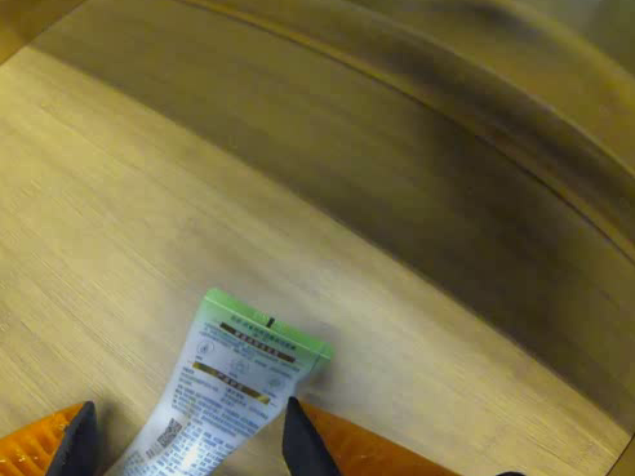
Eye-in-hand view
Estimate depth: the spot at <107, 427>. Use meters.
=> 0.142 m
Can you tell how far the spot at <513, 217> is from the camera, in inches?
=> 8.3 in
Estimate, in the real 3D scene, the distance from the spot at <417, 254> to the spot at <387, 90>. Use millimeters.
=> 109 mm
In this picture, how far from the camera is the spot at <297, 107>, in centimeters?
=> 21.5 cm
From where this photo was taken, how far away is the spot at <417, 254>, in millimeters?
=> 192 mm
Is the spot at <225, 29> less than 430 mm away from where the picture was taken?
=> yep
